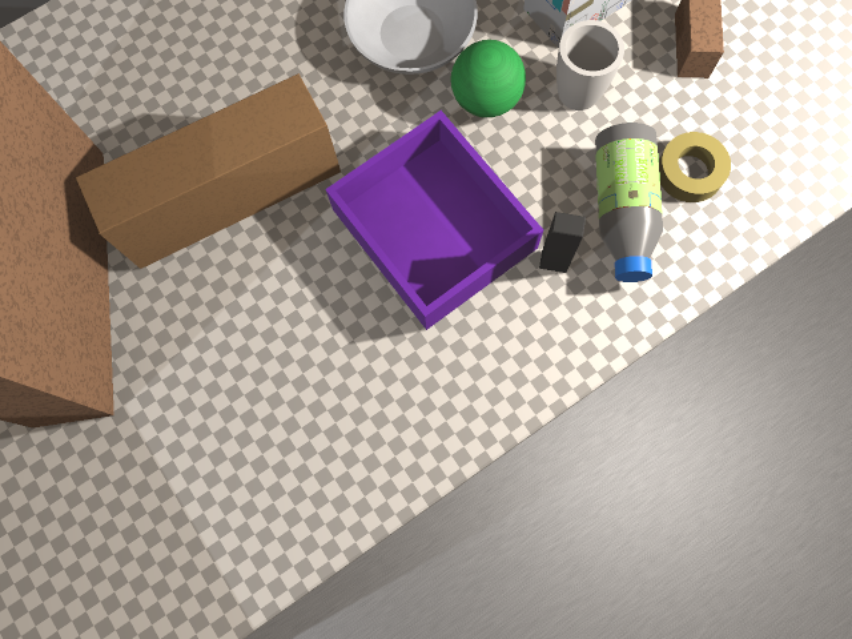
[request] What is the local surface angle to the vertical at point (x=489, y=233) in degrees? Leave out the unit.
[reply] 90
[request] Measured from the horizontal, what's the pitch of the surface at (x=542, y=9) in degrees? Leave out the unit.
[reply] 90
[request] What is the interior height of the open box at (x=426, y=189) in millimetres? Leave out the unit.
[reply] 37
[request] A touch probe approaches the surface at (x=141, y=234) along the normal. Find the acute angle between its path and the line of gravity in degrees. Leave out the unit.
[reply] 90
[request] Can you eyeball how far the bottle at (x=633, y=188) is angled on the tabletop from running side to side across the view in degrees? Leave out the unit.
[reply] 89
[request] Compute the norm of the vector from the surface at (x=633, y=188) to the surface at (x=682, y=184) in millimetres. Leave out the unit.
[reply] 64
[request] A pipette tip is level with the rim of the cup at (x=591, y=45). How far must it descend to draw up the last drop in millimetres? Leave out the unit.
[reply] 66
